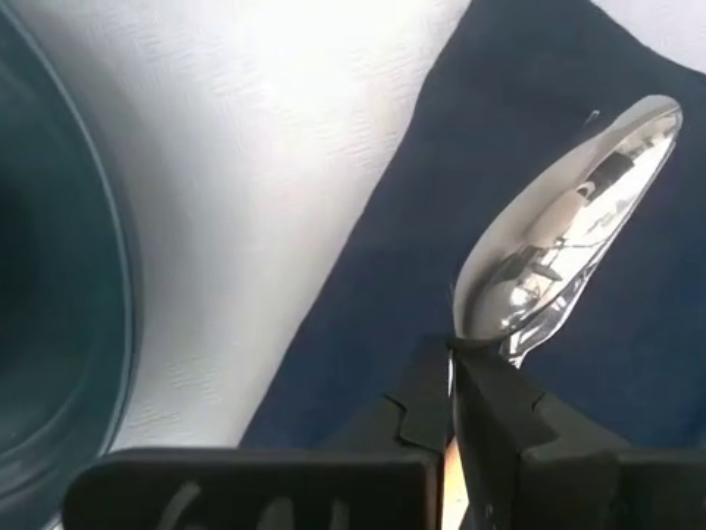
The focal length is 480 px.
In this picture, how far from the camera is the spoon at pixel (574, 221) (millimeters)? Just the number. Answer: 96
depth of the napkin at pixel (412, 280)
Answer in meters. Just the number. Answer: 0.141
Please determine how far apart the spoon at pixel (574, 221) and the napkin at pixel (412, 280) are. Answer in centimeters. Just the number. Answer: 5.5
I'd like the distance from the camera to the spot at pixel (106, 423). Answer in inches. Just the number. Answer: 6.4
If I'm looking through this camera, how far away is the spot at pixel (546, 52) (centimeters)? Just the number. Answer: 12.2
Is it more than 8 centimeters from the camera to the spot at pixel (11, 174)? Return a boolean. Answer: true
